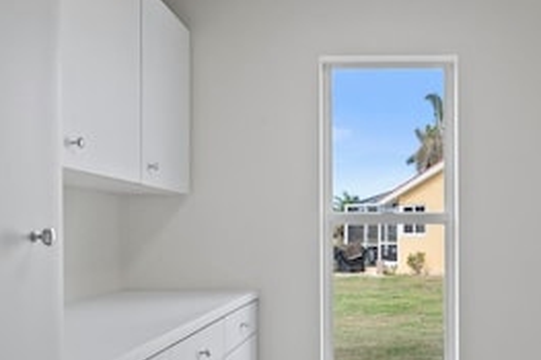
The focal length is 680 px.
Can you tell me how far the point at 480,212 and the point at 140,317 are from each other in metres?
1.67

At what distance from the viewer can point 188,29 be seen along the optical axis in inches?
130

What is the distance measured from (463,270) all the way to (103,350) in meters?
1.98

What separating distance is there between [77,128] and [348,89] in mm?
1605

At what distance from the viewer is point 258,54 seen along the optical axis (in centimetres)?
327

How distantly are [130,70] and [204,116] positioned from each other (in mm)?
831

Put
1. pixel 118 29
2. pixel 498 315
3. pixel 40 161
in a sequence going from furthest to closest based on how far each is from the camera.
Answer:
1. pixel 498 315
2. pixel 118 29
3. pixel 40 161

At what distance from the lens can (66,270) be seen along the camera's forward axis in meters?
2.69

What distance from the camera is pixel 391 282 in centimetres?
324

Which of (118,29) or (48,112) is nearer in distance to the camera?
(48,112)

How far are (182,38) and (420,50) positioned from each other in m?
1.08

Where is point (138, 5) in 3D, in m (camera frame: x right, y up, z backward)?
(-0.45, 0.62, -2.59)

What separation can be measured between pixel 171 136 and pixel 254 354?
1.03 meters

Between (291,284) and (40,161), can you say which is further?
(291,284)

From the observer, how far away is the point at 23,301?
1.09m

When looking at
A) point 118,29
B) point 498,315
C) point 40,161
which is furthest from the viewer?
point 498,315

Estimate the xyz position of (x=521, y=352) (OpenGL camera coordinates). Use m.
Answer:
(1.17, -0.81, -2.99)

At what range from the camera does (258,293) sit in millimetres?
3182

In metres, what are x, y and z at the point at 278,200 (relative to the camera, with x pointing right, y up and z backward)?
(0.05, -0.10, -3.21)

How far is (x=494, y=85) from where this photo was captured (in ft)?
10.2

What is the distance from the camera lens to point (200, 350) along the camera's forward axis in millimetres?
2149

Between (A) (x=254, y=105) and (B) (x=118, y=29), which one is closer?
(B) (x=118, y=29)

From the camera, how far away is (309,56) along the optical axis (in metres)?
3.24
